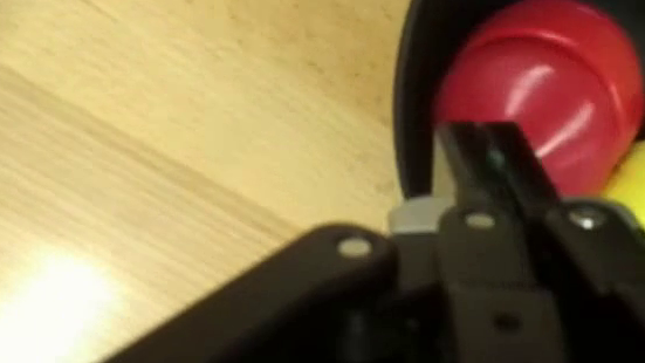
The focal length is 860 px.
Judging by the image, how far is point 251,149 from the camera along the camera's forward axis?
0.27 meters

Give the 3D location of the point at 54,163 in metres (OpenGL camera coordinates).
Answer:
(-0.087, 0.006, -0.284)

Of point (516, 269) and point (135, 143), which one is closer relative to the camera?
point (516, 269)

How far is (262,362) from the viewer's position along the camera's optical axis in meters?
0.10

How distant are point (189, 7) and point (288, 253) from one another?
0.559ft

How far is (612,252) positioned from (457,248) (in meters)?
0.02

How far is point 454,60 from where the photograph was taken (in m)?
0.21

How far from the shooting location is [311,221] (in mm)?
274

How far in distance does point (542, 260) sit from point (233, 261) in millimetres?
165

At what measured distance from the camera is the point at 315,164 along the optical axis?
27.0 cm

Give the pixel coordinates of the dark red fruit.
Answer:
[547,79]

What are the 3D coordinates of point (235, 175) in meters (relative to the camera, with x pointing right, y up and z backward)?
(-0.027, 0.002, -0.275)

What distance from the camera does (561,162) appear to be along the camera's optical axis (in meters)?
0.19

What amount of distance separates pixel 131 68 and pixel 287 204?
0.216ft

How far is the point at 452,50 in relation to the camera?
21.5cm

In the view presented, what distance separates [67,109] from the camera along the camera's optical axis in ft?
0.92

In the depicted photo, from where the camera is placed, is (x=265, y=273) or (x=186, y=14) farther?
(x=186, y=14)
